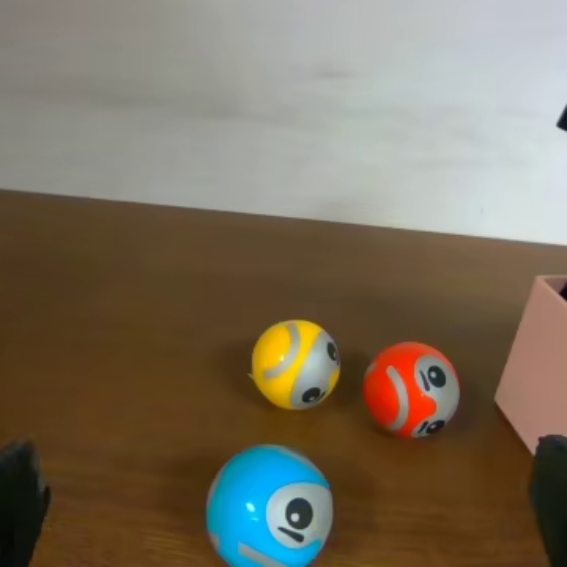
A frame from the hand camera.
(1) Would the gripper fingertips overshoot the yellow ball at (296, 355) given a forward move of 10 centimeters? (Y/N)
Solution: N
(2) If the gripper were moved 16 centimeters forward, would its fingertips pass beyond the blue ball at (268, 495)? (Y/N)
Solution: Y
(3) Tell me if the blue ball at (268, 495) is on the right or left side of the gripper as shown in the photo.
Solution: left
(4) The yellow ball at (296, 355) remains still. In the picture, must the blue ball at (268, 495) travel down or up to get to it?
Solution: up
